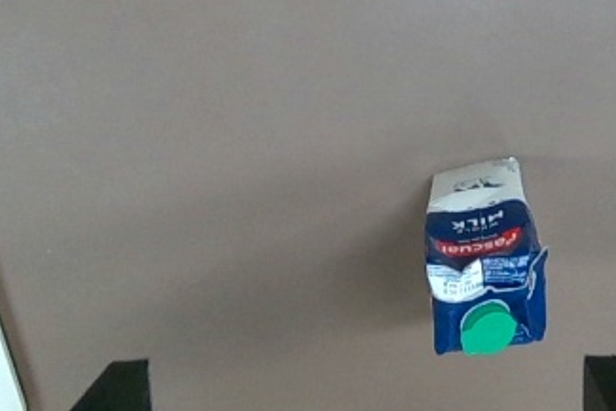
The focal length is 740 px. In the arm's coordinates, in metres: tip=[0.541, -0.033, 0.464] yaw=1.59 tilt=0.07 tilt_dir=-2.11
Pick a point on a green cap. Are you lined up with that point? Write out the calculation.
Green cap: pixel (489, 326)
Where the gripper would land: (431, 130)
Offset right in the image ≈ 0.040 m
Offset up in the image ≈ -0.096 m
Image right, in the arm's axes = (cos(yaw), sin(yaw)) = (cos(1.59), sin(1.59)) = (-0.019, 1.000)
Image up, in the arm's axes = (-sin(yaw), cos(yaw)) = (-1.000, -0.019)
Move = offset right × image right + offset up × image up = 0.040 × (-0.019, 1.000) + (-0.096) × (-1.000, -0.019) = (0.095, 0.042) m
Goal = tip + move = (0.541, -0.033) + (0.095, 0.042) = (0.636, 0.009) m
Length of the move = √(0.095² + 0.042²) = 0.104 m
Lined up (within 0.02 m)? 0.104 ≥ 0.02, so no
